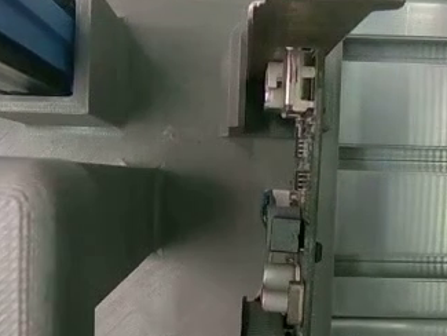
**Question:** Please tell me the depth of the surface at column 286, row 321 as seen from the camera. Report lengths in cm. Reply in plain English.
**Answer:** The surface at column 286, row 321 sits 12.3 centimetres from the camera.

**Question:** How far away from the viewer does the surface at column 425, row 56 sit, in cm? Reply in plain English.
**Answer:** The distance between the lens and the surface at column 425, row 56 is 20.0 centimetres.

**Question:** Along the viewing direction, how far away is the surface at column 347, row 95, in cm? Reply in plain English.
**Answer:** The camera sees the surface at column 347, row 95 at a depth of 20.0 centimetres.

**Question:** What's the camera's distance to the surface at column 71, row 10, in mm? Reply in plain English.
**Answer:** The range from the camera to the surface at column 71, row 10 is 159 millimetres.

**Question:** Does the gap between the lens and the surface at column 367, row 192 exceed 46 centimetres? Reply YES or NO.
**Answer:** NO

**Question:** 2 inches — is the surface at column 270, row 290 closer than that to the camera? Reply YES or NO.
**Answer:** NO

